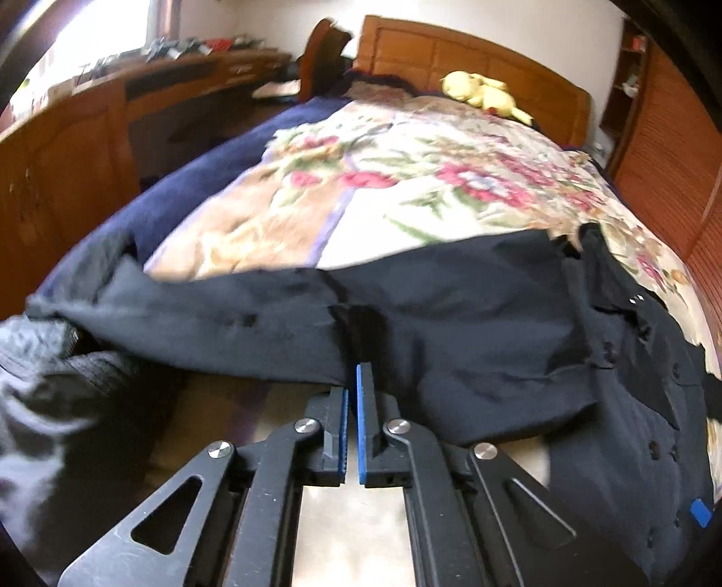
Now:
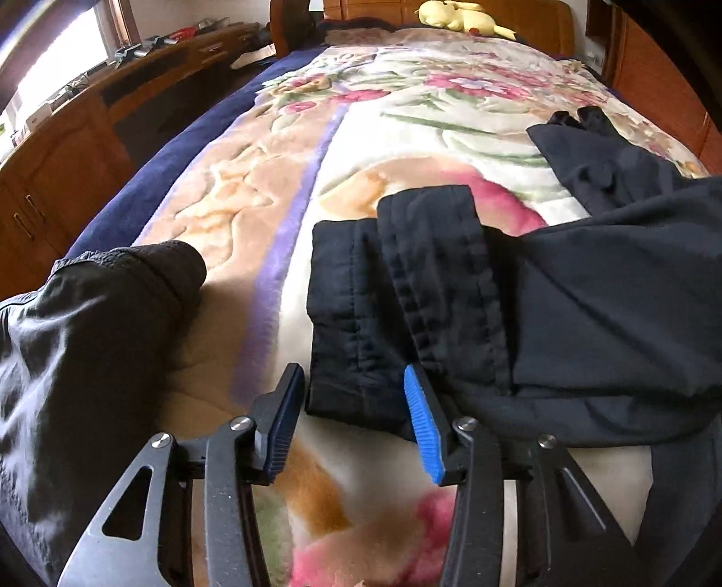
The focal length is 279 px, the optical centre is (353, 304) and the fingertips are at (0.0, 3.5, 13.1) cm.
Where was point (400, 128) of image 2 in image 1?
[400, 241]
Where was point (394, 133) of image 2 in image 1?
[392, 247]
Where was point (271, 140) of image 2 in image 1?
[269, 221]
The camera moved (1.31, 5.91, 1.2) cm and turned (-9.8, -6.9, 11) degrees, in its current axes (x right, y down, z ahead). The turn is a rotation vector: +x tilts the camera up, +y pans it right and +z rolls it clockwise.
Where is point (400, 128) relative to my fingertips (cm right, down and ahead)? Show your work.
Match in image 1: (400, 241)
Lens distortion: too large to triangulate
Estimated depth ≈ 24.2 cm
Right of the camera ≈ 4.8 cm
Down from the camera ≈ -18.0 cm
From the fingertips = (right, down, depth) − fingertips = (4.8, -18.0, 24.2) − (0.0, 3.5, 13.1) = (4.8, -21.5, 11.1) cm
Between the fingers? no
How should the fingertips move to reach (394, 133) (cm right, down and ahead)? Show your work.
Match in image 1: (392, 247)
Lens distortion: too large to triangulate
Estimated depth ≈ 23.6 cm
Right of the camera ≈ 4.0 cm
Down from the camera ≈ -16.8 cm
From the fingertips = (right, down, depth) − fingertips = (4.0, -16.8, 23.6) − (0.0, 3.5, 13.1) = (4.0, -20.3, 10.5) cm
Between the fingers? no
